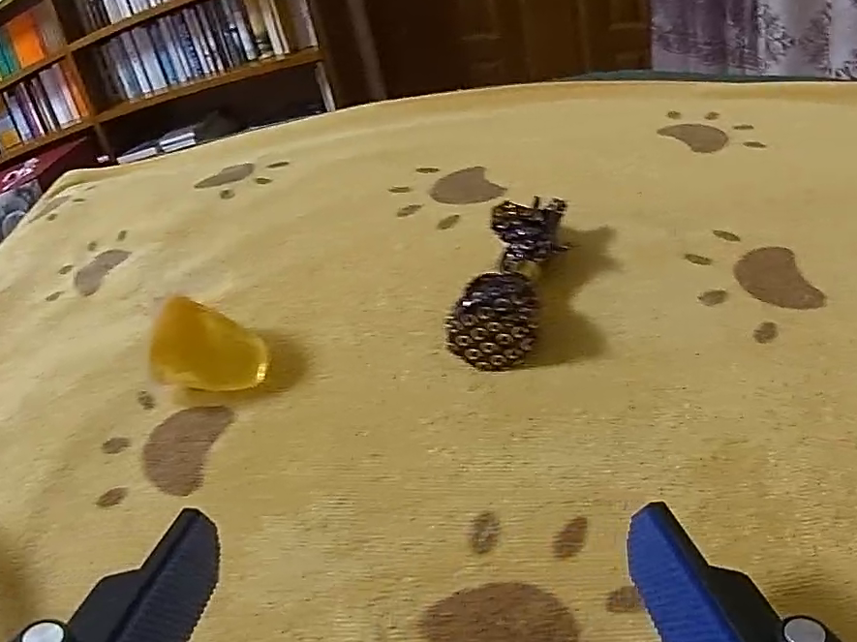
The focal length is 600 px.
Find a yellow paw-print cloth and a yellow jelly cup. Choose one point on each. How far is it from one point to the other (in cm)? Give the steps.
Yellow paw-print cloth: pixel (814, 487), depth ≈ 14.9 cm
Yellow jelly cup: pixel (207, 352), depth ≈ 21.9 cm
Gap across the image ≈ 20.6 cm
Depth gap = 21.9 − 14.9 = 7.0 cm
Distance = √(gap across the image² + depth gap²) = √(20.6² + 7.0²) = 21.8 cm
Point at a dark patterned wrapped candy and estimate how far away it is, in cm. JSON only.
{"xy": [508, 292], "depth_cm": 20.6}
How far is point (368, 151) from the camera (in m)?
0.370
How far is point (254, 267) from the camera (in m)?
0.292
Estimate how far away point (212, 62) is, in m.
1.497
